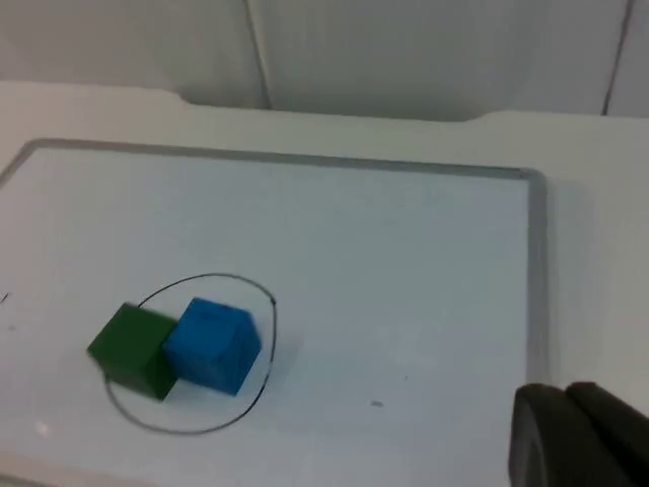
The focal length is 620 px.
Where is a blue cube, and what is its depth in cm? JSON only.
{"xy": [213, 347], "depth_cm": 43.7}
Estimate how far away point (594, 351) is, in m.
0.47
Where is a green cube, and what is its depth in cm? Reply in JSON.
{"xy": [127, 349], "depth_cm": 44.9}
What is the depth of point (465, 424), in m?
0.43
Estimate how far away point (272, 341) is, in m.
0.50
